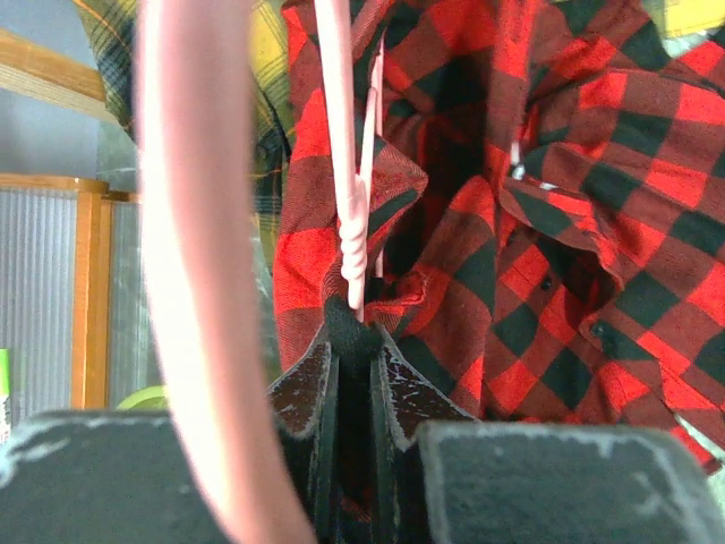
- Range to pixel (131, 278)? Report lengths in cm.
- 54.0 centimeters
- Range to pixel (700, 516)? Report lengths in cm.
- 3.0 centimeters
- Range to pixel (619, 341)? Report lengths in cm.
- 38.4 centimeters
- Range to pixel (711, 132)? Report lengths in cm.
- 32.7 centimeters
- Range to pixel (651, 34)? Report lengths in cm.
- 35.5 centimeters
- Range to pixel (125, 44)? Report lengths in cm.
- 25.4 centimeters
